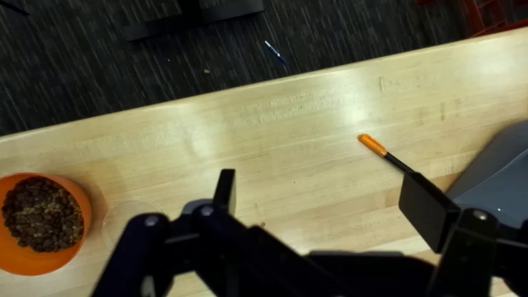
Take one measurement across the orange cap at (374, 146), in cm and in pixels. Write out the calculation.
Actual size ≈ 4.5 cm
Edge pixels: (359, 134), (386, 155)
Size in pixels = sqrt((386 - 359)^2 + (155 - 134)^2) = 34 px
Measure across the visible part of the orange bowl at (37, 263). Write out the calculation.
Actual size ≈ 11.7 cm
Edge pixels: (46, 175), (46, 273)
Size in pixels = 273 - 175 = 98 px
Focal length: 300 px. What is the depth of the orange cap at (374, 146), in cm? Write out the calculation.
Distance = focal length * actual size / size in pixels = 300 * 4.5 / 34 = 39.7 cm
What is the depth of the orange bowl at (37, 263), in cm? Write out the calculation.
Distance = focal length * actual size / size in pixels = 300 * 11.7 / 98 = 35.8 cm
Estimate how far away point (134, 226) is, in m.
0.10
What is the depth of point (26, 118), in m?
1.28
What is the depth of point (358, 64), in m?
0.41
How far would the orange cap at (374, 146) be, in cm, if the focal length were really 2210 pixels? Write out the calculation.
Distance = focal length * actual size / size in pixels = 2210 * 4.5 / 34 = 292.5 cm
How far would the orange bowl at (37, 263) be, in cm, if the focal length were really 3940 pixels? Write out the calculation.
Distance = focal length * actual size / size in pixels = 3940 * 11.7 / 98 = 470.4 cm
